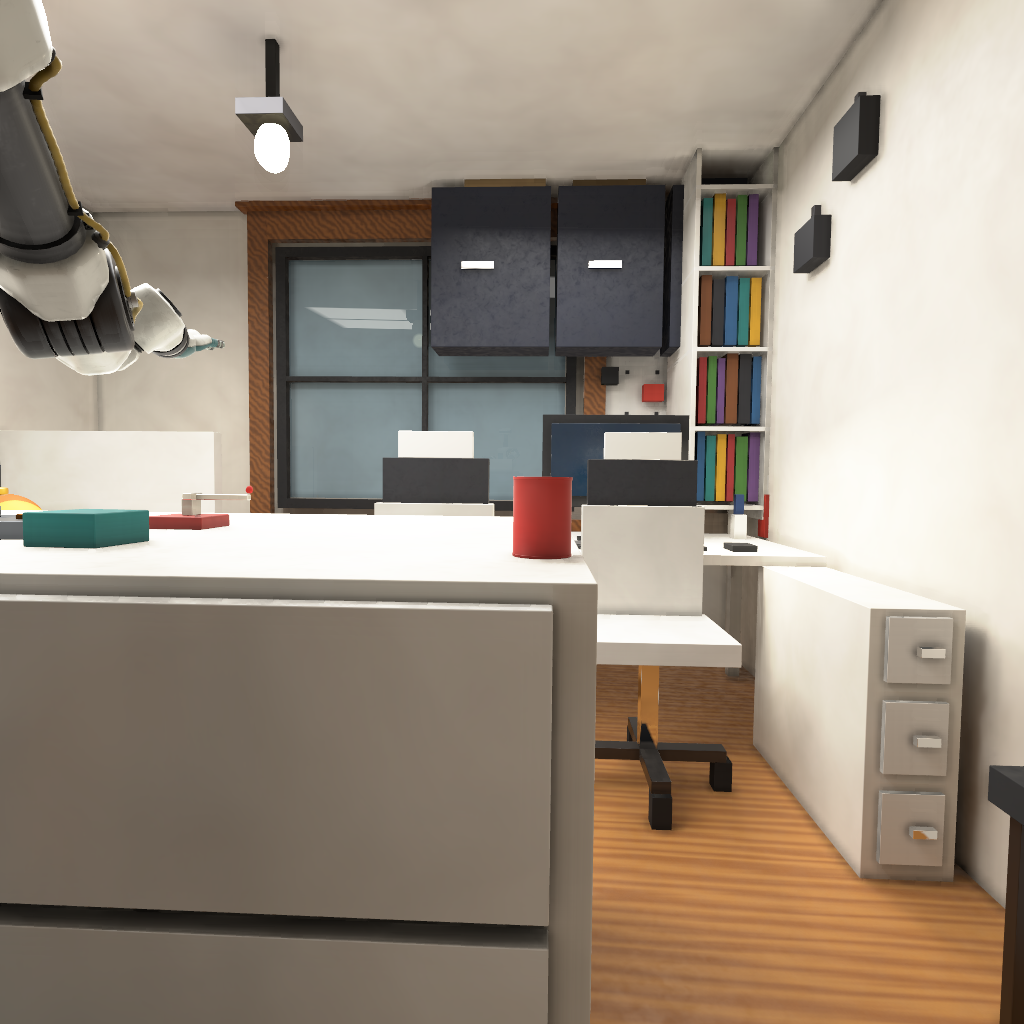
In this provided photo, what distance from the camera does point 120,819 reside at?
56.9 cm

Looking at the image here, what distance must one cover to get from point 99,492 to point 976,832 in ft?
12.614

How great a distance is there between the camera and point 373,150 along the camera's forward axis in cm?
321.2

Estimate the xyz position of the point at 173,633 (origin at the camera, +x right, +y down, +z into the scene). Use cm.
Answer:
(-29.8, 10.7, 55.8)

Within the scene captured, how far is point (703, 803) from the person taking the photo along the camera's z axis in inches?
80.87

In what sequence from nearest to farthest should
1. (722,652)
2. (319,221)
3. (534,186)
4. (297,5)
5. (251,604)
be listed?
(251,604), (722,652), (297,5), (534,186), (319,221)

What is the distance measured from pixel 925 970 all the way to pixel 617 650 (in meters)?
0.981

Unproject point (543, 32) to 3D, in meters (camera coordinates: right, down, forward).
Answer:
(0.117, -1.779, 2.352)

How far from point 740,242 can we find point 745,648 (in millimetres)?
2162

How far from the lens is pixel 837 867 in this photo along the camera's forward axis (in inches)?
67.70

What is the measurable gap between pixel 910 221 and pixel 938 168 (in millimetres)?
167

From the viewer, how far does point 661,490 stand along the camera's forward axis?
2338 millimetres

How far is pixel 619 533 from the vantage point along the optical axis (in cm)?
231.3

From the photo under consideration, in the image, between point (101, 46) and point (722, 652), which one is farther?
point (101, 46)

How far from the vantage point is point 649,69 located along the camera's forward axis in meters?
2.558

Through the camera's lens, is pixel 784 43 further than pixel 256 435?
No

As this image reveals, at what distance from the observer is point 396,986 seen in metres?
0.565

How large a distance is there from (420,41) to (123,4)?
1036 millimetres

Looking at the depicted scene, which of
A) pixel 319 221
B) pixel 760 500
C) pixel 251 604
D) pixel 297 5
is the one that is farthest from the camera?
pixel 319 221

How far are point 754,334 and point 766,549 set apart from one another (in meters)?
1.222

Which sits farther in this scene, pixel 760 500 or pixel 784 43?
pixel 760 500

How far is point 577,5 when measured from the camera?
2.217 meters

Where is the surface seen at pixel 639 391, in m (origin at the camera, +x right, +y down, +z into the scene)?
(0.775, -0.732, 3.853)
